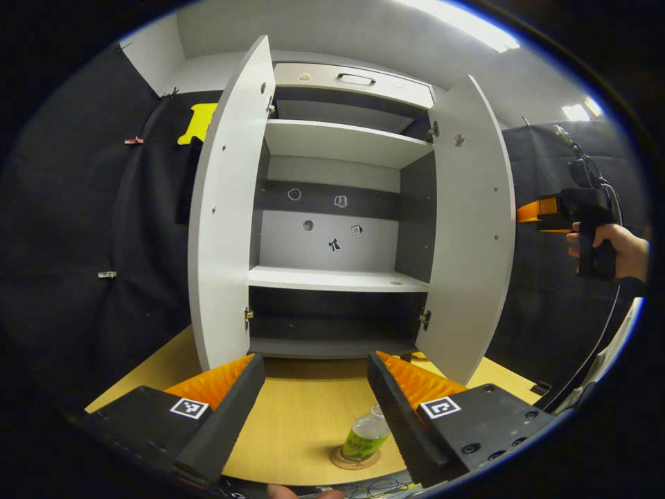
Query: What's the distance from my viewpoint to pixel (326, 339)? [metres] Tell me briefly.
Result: Depth: 0.583 m.
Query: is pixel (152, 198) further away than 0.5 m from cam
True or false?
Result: true
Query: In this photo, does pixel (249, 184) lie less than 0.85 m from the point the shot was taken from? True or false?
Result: true
